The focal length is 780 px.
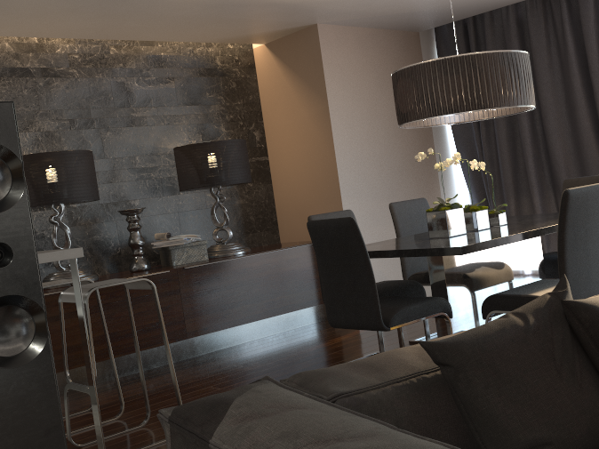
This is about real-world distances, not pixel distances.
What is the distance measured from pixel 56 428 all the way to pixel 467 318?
338 centimetres

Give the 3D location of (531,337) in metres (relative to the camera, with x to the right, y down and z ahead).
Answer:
(0.53, 0.26, 1.75)

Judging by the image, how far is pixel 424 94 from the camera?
164 inches

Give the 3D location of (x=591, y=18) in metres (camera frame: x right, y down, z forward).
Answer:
(2.44, -1.73, 6.30)

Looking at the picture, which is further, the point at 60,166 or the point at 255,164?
the point at 255,164

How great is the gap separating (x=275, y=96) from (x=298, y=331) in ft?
7.03

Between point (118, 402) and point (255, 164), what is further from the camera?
point (255, 164)

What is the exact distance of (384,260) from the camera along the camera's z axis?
6.88 meters

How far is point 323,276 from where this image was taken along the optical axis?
3.97 meters

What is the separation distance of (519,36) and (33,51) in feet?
13.3

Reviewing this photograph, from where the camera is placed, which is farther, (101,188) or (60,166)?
(101,188)

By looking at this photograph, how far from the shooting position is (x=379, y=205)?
271 inches

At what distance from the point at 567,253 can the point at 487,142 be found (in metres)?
3.96

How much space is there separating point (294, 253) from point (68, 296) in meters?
2.86

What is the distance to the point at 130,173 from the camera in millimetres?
6543

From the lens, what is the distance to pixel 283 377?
4.89 m

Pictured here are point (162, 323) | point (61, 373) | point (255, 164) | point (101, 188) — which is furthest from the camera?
point (255, 164)

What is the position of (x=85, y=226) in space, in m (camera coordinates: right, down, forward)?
(-1.64, 0.01, 6.31)

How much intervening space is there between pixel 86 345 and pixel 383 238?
3.73m

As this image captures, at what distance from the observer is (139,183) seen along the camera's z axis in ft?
21.6

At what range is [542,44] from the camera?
21.9ft

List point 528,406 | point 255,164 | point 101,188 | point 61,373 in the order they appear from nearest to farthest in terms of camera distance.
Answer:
1. point 528,406
2. point 61,373
3. point 101,188
4. point 255,164

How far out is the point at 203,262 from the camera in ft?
20.2
